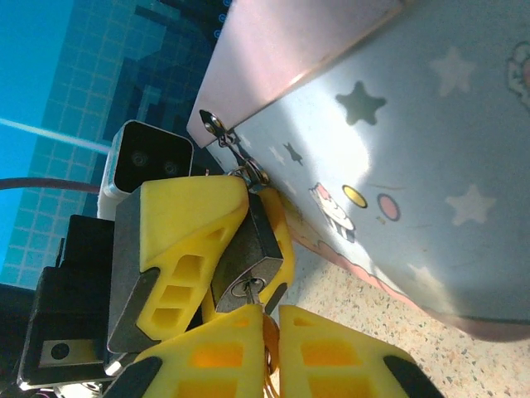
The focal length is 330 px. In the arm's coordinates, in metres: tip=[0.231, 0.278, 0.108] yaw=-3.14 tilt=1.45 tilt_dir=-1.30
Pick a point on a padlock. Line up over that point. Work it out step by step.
Padlock: pixel (248, 244)
Going straight down, the gripper lands at: (516, 371)
Gap right in the image ≈ 0.007 m (as if seen from straight overhead; perspective puts the point's pixel left of the landing spot)
Gap up in the image ≈ 0.020 m
Image right, in the arm's axes = (cos(yaw), sin(yaw)) = (cos(-3.14), sin(-3.14)) = (-1.000, -0.002)
Image up, in the arm's axes = (-sin(yaw), cos(yaw)) = (0.002, -1.000)
Move = gap right × image right + gap up × image up = 0.007 × (-1.000, -0.002) + 0.020 × (0.002, -1.000) = (-0.007, -0.020) m
Target = tip + move = (0.231, 0.278) + (-0.007, -0.020) = (0.224, 0.258) m
Distance to move = √((-0.007)² + (-0.020)²) = 0.021 m
Lined up already (within 0.02 m)? 0.021 ≥ 0.02, so no
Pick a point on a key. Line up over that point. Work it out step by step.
Key: pixel (251, 293)
Going straight down, the gripper lands at: (516, 371)
Gap right in the image ≈ -0.007 m
Gap up in the image ≈ 0.013 m
Image right, in the arm's axes = (cos(yaw), sin(yaw)) = (cos(-3.14), sin(-3.14)) = (-1.000, -0.002)
Image up, in the arm's axes = (-sin(yaw), cos(yaw)) = (0.002, -1.000)
Move = gap right × image right + gap up × image up = -0.007 × (-1.000, -0.002) + 0.013 × (0.002, -1.000) = (0.007, -0.013) m
Target = tip + move = (0.231, 0.278) + (0.007, -0.013) = (0.238, 0.265) m
Distance to move = √(0.007² + (-0.013)²) = 0.015 m
Lined up already (within 0.02 m)? 0.015 < 0.02, so yes
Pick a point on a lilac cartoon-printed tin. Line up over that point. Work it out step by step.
Lilac cartoon-printed tin: pixel (397, 149)
Going straight down, the gripper lands at: (516, 371)
Gap right in the image ≈ 0.062 m (as if seen from straight overhead; perspective puts the point's pixel left of the landing spot)
Gap up in the image ≈ 0.000 m
Image right, in the arm's axes = (cos(yaw), sin(yaw)) = (cos(-3.14), sin(-3.14)) = (-1.000, -0.002)
Image up, in the arm's axes = (-sin(yaw), cos(yaw)) = (0.002, -1.000)
Move = gap right × image right + gap up × image up = 0.062 × (-1.000, -0.002) + 0.000 × (0.002, -1.000) = (-0.062, 0.000) m
Target = tip + move = (0.231, 0.278) + (-0.062, 0.000) = (0.169, 0.278) m
Distance to move = √((-0.062)² + 0.000²) = 0.062 m
Lined up already (within 0.02 m)? 0.062 ≥ 0.02, so no
